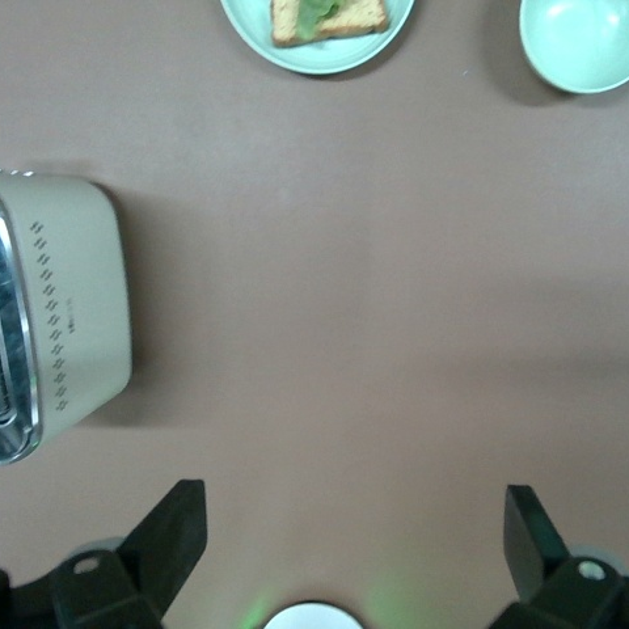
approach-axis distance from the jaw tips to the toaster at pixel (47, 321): 10.7 inches.
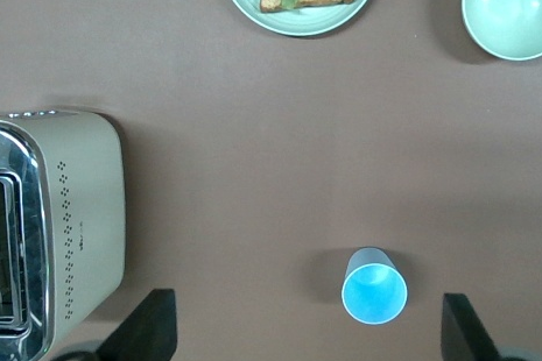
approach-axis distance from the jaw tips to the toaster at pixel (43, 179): 10.2 inches.
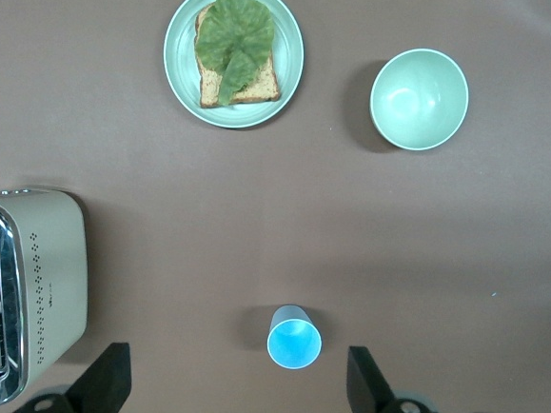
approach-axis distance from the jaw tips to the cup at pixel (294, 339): 16.3 inches.
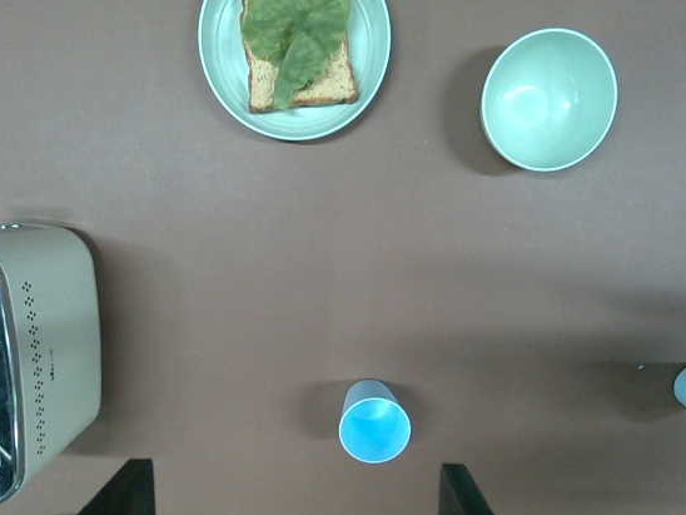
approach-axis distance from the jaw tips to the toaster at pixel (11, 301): 9.8 inches.
